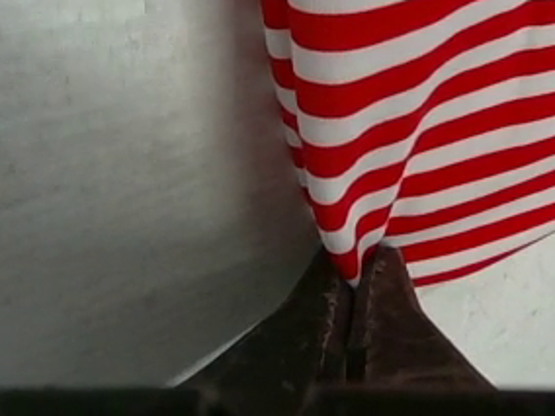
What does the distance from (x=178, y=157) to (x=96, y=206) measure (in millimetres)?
14

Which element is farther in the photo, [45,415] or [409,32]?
[409,32]

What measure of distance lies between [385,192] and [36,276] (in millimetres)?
55

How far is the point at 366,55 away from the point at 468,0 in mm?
23

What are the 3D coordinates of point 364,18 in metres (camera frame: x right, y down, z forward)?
(0.012, -0.026, 0.103)

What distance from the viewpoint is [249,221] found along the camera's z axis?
133 millimetres

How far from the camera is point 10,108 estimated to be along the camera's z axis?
0.099 m

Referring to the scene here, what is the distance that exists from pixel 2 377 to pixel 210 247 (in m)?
0.036

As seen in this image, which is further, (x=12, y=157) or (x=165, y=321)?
(x=165, y=321)

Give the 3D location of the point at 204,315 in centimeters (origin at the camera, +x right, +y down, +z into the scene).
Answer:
(-1.2, 1.8, 13.7)

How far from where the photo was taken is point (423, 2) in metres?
0.109

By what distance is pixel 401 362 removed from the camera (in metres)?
0.087

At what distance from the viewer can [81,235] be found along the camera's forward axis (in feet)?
0.376

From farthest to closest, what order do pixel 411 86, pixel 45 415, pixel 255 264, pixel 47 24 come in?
pixel 255 264
pixel 411 86
pixel 47 24
pixel 45 415

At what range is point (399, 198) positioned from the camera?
142mm

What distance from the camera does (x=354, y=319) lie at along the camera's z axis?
0.357ft

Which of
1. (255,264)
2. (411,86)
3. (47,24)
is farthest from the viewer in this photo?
(255,264)

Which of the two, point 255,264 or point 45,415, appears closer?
point 45,415

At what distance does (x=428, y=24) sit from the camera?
0.112 meters

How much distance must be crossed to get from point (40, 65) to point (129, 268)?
3.7cm

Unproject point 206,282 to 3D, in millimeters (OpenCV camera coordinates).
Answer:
(-12, 12, 134)

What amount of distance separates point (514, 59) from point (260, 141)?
51mm

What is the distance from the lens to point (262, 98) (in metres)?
0.122
